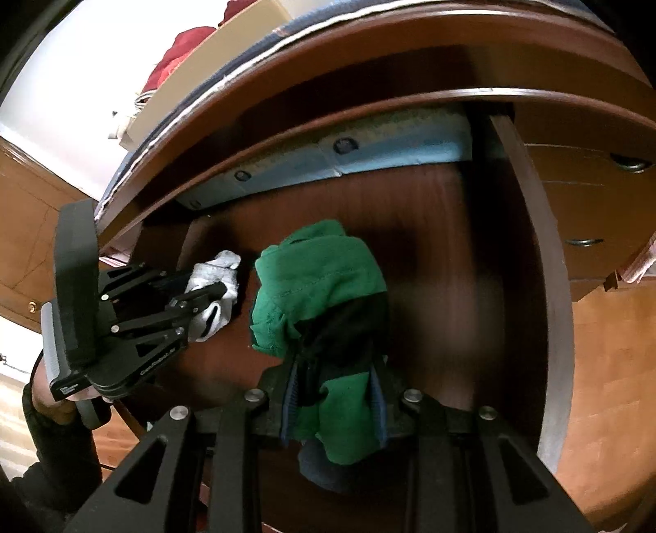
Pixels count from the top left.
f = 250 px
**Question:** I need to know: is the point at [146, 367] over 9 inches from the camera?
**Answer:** no

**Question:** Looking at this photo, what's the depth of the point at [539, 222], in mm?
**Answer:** around 74 millimetres

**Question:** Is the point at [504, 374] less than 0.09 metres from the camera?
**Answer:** no

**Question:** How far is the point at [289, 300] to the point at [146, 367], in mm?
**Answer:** around 134 millimetres

